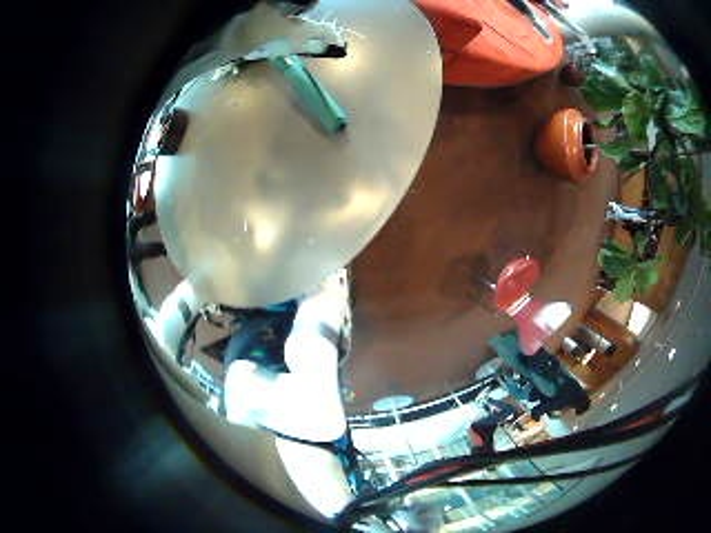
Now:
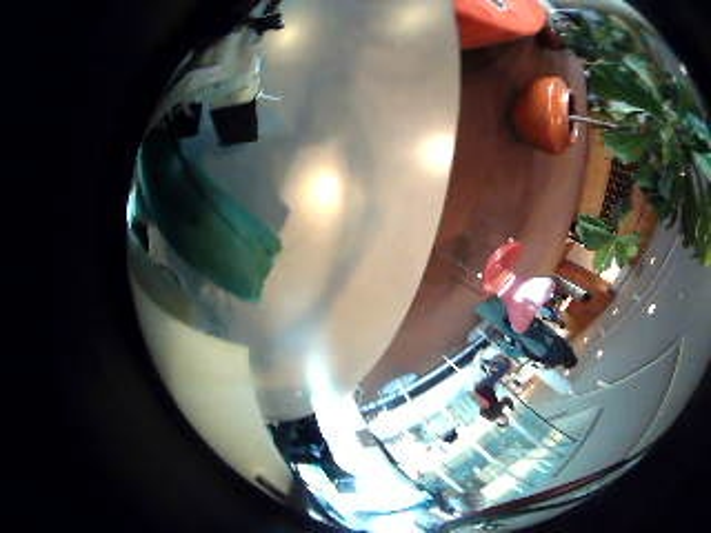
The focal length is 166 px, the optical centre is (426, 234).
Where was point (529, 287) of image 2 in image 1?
[545, 312]
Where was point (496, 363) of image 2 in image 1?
[501, 403]
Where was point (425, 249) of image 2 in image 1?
[418, 152]
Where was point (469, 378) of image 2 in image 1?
[469, 416]
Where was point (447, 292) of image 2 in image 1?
[461, 311]
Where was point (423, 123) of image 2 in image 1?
[421, 105]
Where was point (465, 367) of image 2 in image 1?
[468, 403]
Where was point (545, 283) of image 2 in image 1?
[562, 308]
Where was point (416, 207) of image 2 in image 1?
[415, 132]
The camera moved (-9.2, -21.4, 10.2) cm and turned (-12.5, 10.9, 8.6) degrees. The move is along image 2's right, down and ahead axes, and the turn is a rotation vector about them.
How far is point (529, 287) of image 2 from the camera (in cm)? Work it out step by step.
Same point in image 1: (545, 312)
Lens distortion: too large to triangulate
Depth ~ 110.5 cm
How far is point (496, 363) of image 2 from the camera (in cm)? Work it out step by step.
Same point in image 1: (501, 403)
Lens distortion: too large to triangulate
Depth ~ 219.8 cm
